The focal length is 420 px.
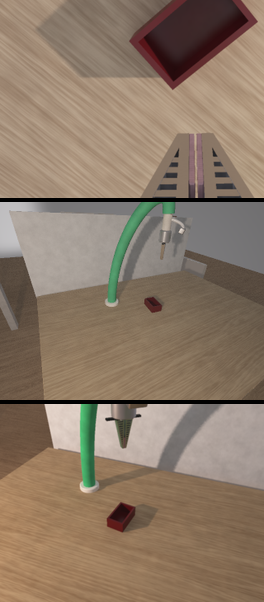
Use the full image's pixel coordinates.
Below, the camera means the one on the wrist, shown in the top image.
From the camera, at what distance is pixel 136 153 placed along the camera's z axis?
52.1 cm

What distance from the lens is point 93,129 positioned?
1.695 ft

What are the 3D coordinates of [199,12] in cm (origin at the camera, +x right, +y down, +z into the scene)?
(7.4, -9.3, 44.8)

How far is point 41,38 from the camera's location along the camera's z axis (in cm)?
48.6

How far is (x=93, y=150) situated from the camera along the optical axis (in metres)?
0.526

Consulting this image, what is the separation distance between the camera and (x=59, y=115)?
0.516 metres

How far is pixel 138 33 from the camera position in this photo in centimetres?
42.3

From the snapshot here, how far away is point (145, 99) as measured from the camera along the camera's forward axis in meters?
0.494

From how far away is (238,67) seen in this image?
0.465 meters

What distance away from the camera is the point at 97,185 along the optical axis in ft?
1.784

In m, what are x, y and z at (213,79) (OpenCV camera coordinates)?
(0.094, -0.022, 0.474)
